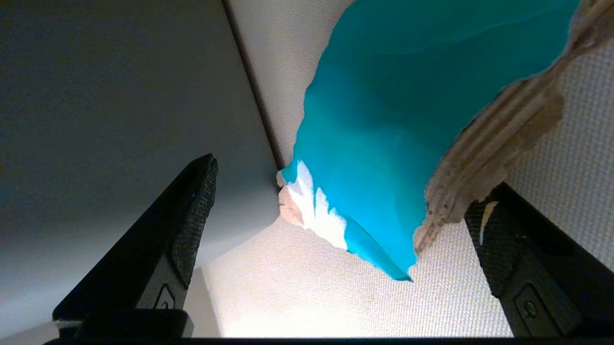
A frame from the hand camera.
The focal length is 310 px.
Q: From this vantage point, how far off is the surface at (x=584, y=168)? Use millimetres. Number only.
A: 89
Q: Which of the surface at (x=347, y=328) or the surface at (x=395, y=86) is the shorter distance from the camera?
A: surface at (x=395, y=86)
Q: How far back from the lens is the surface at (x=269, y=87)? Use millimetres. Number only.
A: 217
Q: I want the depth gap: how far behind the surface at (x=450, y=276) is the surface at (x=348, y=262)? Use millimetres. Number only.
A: 46
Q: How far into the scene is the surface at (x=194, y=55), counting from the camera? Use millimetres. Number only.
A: 226
